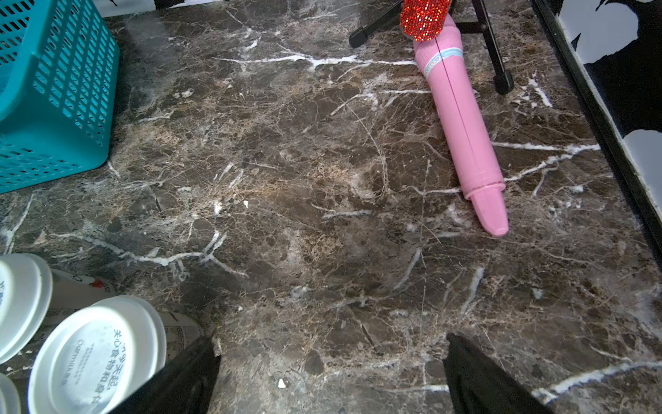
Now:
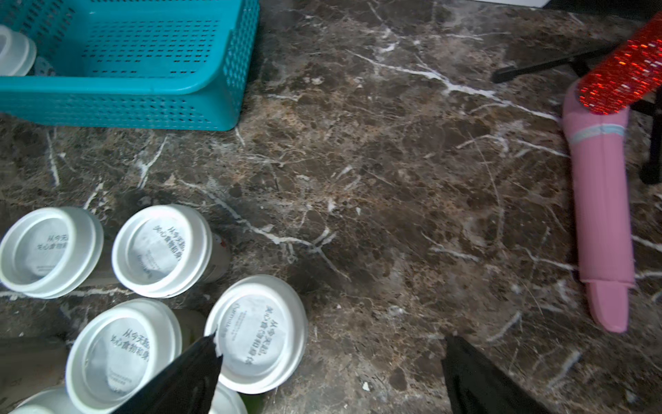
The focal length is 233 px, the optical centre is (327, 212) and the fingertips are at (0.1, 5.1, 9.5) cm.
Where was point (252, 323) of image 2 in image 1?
[101, 355]
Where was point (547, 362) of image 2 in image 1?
[455, 289]
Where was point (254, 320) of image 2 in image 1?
[103, 351]
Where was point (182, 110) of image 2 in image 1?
[21, 156]
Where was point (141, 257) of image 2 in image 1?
out of view
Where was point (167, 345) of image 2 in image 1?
out of view
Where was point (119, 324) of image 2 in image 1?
out of view
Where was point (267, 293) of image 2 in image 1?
[108, 316]
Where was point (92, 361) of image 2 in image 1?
out of view
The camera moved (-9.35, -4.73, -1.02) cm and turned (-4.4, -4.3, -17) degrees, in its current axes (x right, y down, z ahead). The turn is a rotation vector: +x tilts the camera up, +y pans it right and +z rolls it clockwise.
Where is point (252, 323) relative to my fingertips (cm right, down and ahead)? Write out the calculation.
Match in image 1: (101, 355)
Lens distortion: small
Without the rotation = (101, 355) rotated by (4.4, 4.3, 17) degrees = (113, 261)
Disparity in x = 113 - 252 = -139 px
Pixels from centre = 113 - 327 = -214 px
Depth = (focal length · move right - pixels from centre · move ahead) / disparity = (233 · (-9.35) - (-214) · (-1.02)) / (-139) = (-2178.55 - 218.28) / (-139) = -2396.83 / (-139) = 17.2 cm
Right of the camera ≈ -5.6 cm
Down from the camera ≈ 7.7 cm
Offset = (right, down, depth) - fingertips = (-5.6, 7.7, 17.2) - (0.1, 5.1, 9.5) = (-5.7, 2.6, 7.7) cm
Between the fingers? no
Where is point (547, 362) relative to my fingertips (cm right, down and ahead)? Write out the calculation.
Match in image 1: (455, 289)
Lens distortion: small
Without the rotation = (455, 289) rotated by (4.4, 4.3, 17) degrees = (448, 309)
Disparity in x = 448 - 547 = -99 px
Pixels from centre = 448 - 327 = 121 px
Depth = (focal length · move right - pixels from centre · move ahead) / disparity = (233 · (-9.35) - 121 · (-1.02)) / (-99) = (-2178.55 - (-123.42)) / (-99) = -2055.13 / (-99) = 20.8 cm
Right of the camera ≈ 19.8 cm
Down from the camera ≈ 12.6 cm
Offset = (right, down, depth) - fingertips = (19.8, 12.6, 20.8) - (0.1, 5.1, 9.5) = (19.7, 7.5, 11.3) cm
Between the fingers? no
